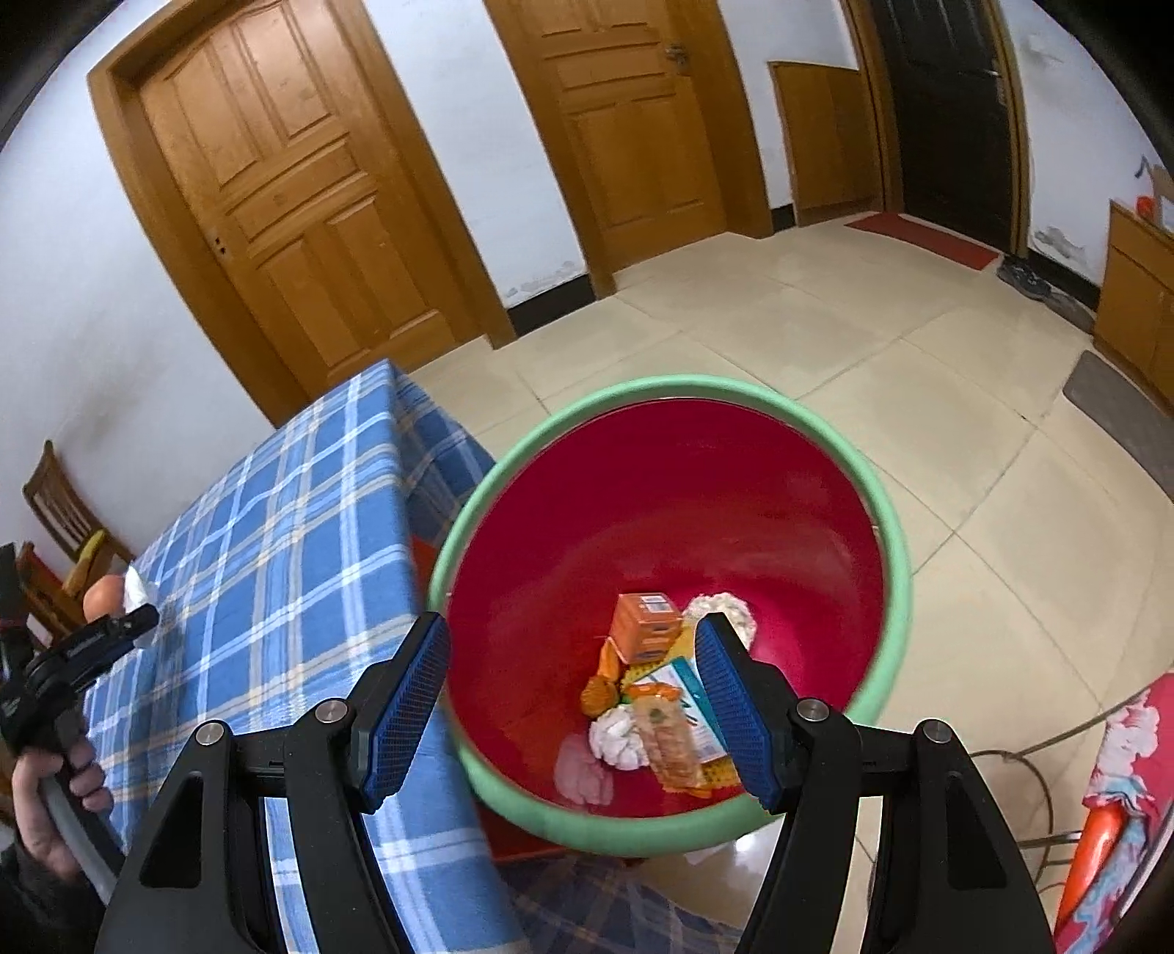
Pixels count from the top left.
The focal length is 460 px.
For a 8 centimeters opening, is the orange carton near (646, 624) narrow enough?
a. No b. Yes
b
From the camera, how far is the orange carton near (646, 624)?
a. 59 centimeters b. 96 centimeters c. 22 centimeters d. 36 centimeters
d
